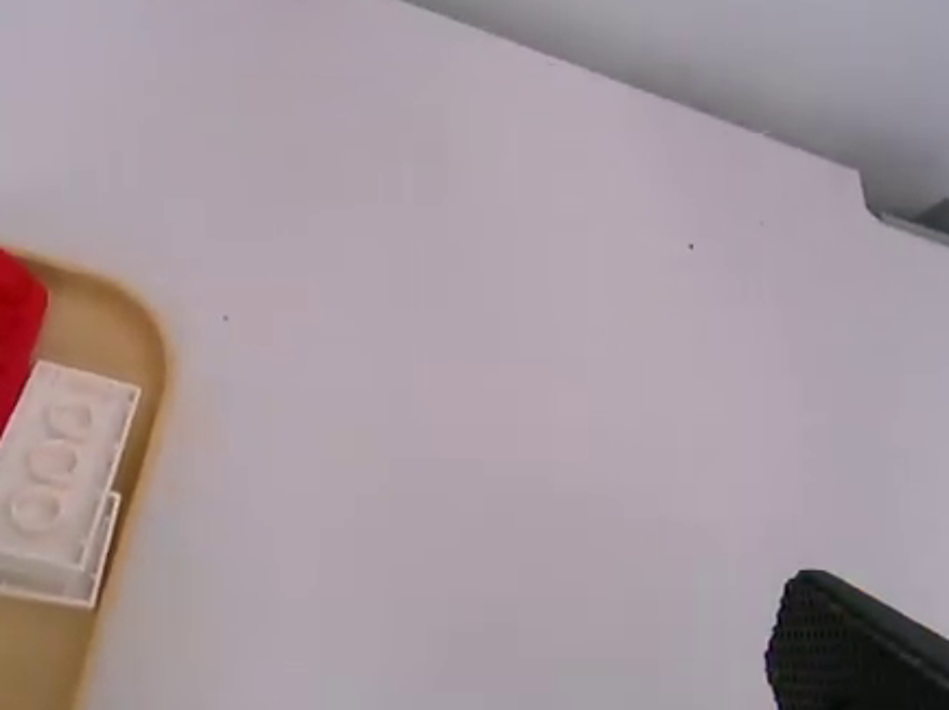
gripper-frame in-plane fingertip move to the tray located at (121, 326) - Left 78mm / down 51mm.
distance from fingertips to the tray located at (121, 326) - 198mm.
